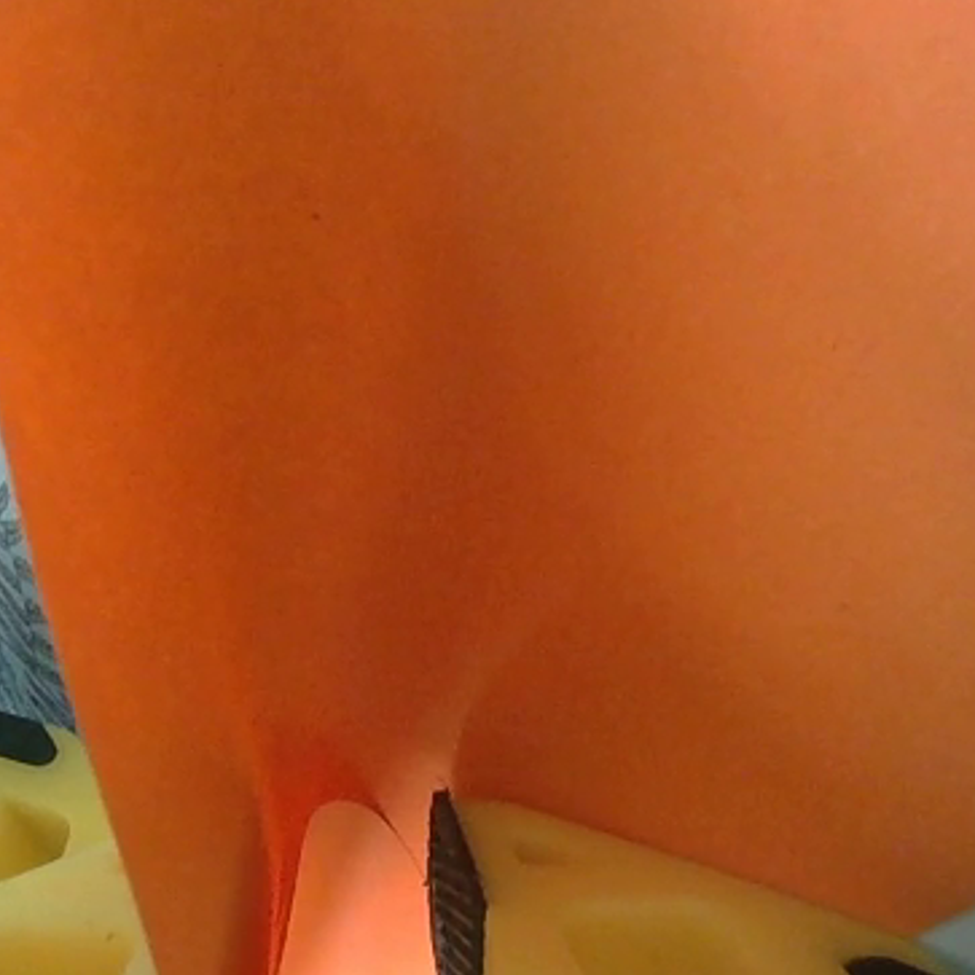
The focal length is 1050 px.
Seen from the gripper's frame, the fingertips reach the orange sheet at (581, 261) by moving 0.01 metres to the right, 0.05 metres up and 0.00 metres back.
